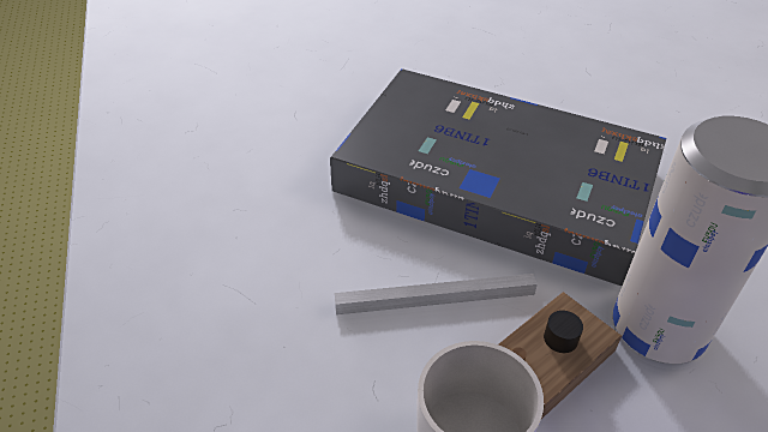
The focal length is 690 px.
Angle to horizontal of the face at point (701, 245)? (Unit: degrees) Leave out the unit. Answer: 90
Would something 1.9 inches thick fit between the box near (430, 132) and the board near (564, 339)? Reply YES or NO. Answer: NO
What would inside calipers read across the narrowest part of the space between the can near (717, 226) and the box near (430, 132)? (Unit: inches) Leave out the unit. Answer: 0.3
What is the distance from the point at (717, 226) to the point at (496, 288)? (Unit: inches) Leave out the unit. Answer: 5.3
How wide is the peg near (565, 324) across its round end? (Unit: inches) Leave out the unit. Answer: 0.7
